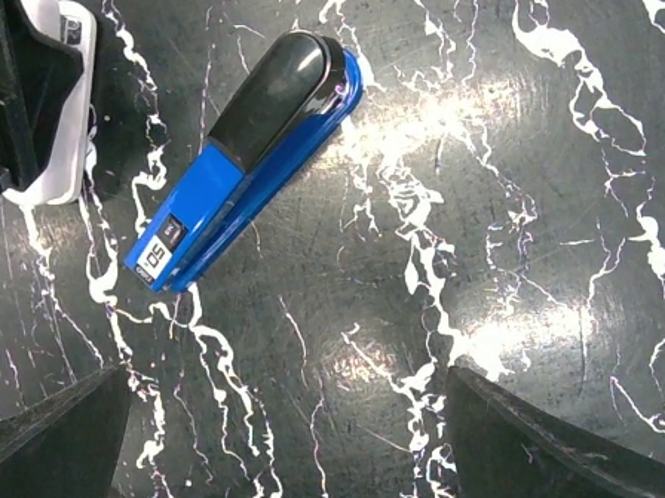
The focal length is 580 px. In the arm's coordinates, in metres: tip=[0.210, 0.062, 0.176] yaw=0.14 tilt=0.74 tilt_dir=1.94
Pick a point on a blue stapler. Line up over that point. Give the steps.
Blue stapler: at (300, 91)
Going straight down, the gripper lands at: (352, 298)
Offset right in the picture: about -0.017 m
Offset up in the picture: about 0.093 m
Picture right, in the arm's axes = (cos(yaw), sin(yaw)) = (cos(0.14), sin(0.14)) = (0.990, 0.140)
Picture up, in the arm's axes = (-sin(yaw), cos(yaw)) = (-0.140, 0.990)
Move = offset right * picture right + offset up * picture up = -0.017 * (0.990, 0.140) + 0.093 * (-0.140, 0.990) = (-0.030, 0.090) m
Goal = tip + move = (0.210, 0.062) + (-0.030, 0.090) = (0.180, 0.152) m
Length of the move = sqrt((-0.030)^2 + 0.090^2) = 0.095 m
Lined up before moving (within 0.02 m)? 0.095 >= 0.02, so no
